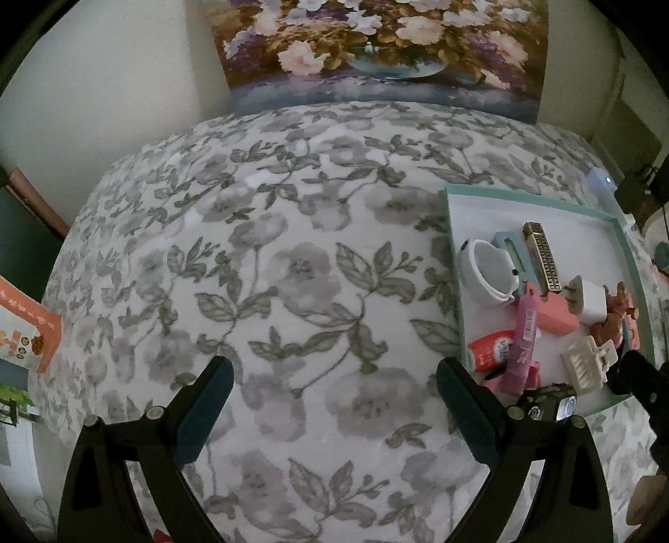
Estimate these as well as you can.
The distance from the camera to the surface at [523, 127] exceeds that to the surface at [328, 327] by 11.2 cm.
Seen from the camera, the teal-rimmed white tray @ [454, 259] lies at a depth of 19.4 cm.
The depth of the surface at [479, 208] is 23.9 cm.
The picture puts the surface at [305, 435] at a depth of 16.9 cm.
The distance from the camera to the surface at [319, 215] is 26.5 cm.
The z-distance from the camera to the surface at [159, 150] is 43.6 cm.
